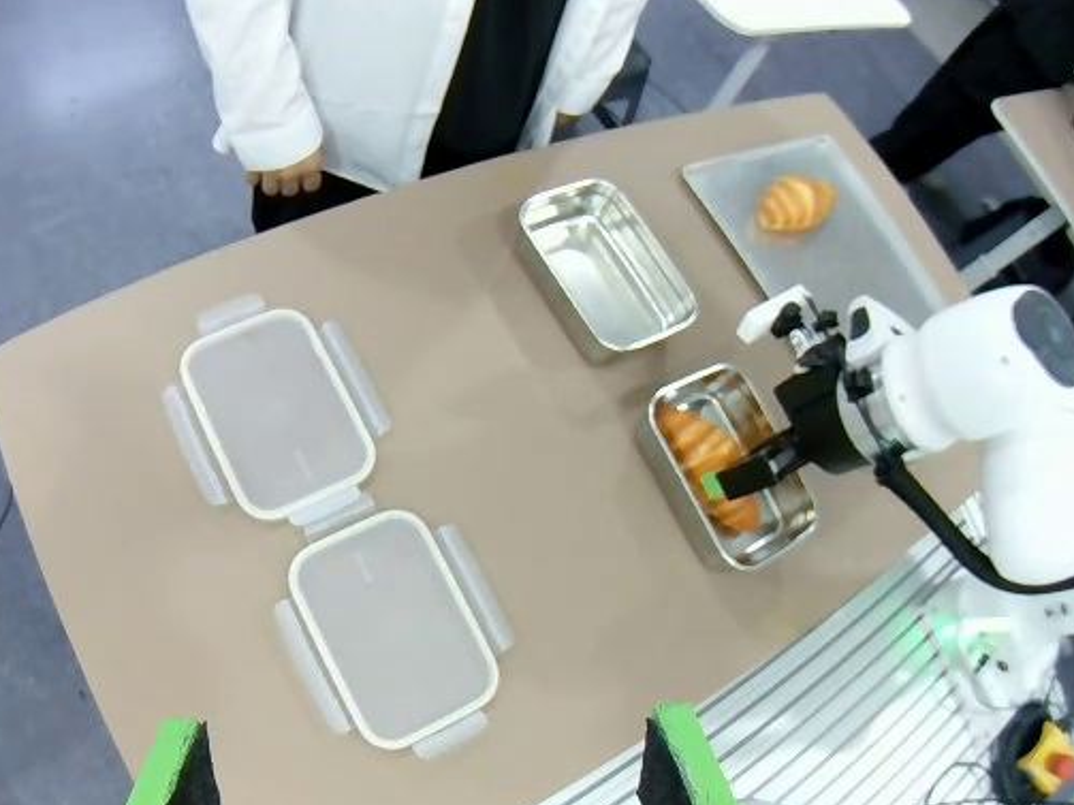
Query: If the photo is rotated 180 degrees, on which side of the lid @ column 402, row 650 does the croissant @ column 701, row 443 appear, right or left?
Result: Left
Query: If the croissant were nudged slightly to the left from the camera's view, would the croissant and the lid end up closer together or further apart?
Result: Closer together
